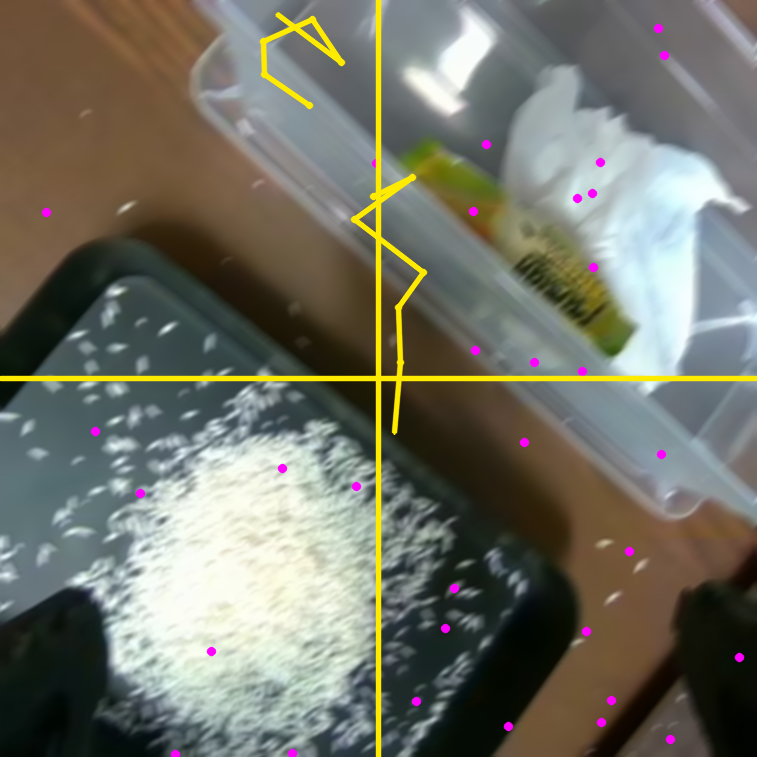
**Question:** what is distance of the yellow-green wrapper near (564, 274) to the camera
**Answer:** 29.9 cm.

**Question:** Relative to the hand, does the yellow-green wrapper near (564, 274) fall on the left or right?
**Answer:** Right.

